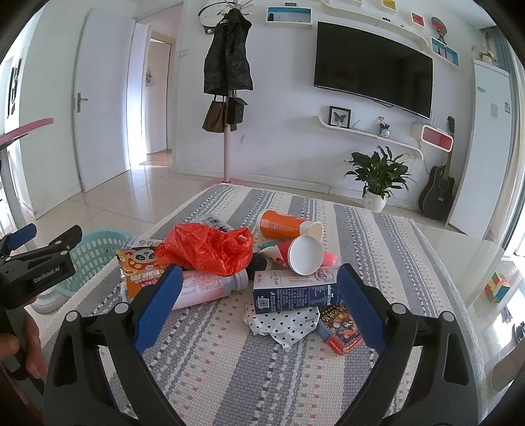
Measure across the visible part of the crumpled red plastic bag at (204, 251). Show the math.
Real size ≈ 5.6 cm
Endpoints: (202, 272), (207, 224)
Apparent size = √((207 - 202)² + (272 - 224)²) = 48 px
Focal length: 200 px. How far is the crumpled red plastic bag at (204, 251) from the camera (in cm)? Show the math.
Depth = focal length · real size / apparent size = 200 · 5.6 / 48 = 23.3 cm
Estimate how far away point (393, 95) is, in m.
1.17
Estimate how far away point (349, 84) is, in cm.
122.9
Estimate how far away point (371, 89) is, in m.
1.20
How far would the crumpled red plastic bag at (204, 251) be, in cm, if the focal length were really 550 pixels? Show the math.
Depth = focal length · real size / apparent size = 550 · 5.6 / 48 = 64.2 cm
